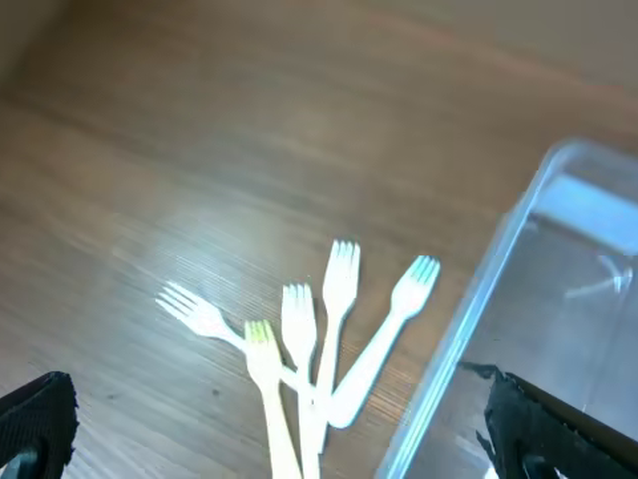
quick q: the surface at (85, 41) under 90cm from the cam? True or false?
true
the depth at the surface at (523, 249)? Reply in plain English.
Seen from the camera, the surface at (523, 249) lies at a depth of 40.6cm.
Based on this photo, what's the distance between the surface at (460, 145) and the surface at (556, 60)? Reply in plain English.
Taking depth into account, the surface at (460, 145) and the surface at (556, 60) are 13.7cm apart.
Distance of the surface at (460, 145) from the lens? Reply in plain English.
In camera coordinates, the surface at (460, 145) has a depth of 44.9cm.
